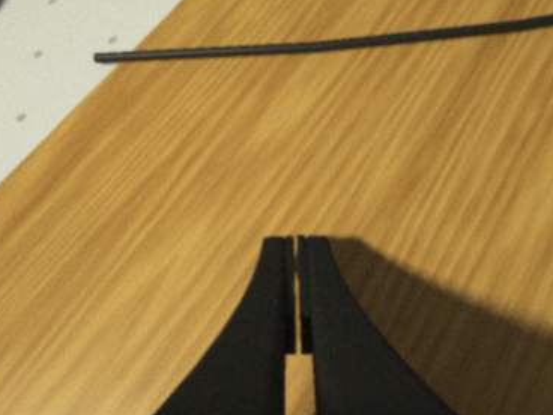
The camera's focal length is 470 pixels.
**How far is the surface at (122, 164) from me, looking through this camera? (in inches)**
5.8 in

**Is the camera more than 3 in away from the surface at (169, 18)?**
Yes

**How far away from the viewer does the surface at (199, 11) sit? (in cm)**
17.1 cm

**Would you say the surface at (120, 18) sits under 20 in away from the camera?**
Yes

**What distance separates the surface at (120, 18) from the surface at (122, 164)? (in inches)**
2.7 in

